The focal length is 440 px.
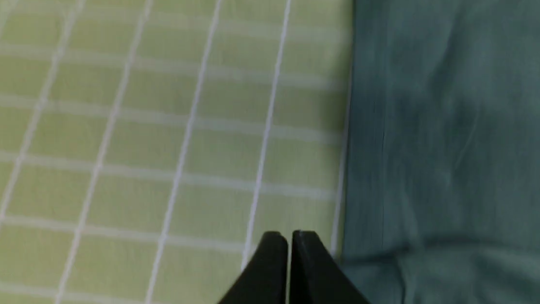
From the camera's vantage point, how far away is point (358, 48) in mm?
292

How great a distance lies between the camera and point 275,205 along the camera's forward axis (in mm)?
255

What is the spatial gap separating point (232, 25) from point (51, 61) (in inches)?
4.78

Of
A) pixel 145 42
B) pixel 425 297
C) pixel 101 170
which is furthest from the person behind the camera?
pixel 145 42

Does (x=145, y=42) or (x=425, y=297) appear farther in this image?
(x=145, y=42)

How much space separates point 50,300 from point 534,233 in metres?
0.27

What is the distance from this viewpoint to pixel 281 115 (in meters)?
0.28

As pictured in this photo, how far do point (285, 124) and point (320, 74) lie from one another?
43 mm

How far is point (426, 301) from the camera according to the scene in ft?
0.77

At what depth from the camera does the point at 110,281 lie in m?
0.24

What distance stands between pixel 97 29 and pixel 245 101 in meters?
0.12

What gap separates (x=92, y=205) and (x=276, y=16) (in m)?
0.17

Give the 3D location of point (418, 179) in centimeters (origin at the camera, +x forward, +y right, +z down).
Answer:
(25.7, 8.8, 1.6)

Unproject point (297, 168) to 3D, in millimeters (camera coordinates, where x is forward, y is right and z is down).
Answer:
(262, 17, 10)

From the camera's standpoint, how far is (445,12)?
0.30 meters

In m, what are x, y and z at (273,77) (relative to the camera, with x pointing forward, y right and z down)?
(0.286, 0.002, -0.049)

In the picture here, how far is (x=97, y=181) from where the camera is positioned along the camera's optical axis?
0.26 meters

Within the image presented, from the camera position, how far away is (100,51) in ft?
0.98

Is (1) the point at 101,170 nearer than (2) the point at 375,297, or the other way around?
(2) the point at 375,297

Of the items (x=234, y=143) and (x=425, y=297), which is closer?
(x=425, y=297)

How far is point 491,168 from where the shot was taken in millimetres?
258

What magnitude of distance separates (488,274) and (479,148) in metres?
0.07

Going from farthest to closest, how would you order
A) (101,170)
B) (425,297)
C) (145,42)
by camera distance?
(145,42) → (101,170) → (425,297)
